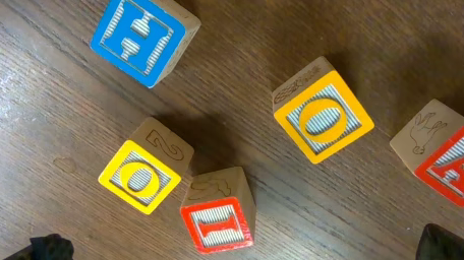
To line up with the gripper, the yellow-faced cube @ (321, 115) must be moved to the left in this image.
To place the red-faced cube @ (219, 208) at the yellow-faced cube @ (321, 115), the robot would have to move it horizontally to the right in the image.
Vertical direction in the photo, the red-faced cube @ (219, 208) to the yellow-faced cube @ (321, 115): up.
